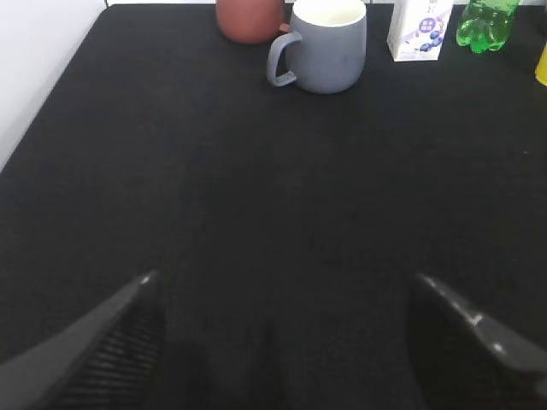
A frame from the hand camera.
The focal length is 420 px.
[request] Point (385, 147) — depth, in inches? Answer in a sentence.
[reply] Its depth is about 16.2 inches.
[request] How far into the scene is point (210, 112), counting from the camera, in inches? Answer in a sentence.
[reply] The camera is 17.7 inches from point (210, 112).
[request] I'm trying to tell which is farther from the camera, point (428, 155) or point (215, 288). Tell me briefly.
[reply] Looks like point (428, 155).
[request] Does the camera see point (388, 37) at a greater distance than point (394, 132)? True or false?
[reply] true
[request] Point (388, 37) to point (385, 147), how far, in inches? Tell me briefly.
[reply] Around 8.0 inches, point to point.
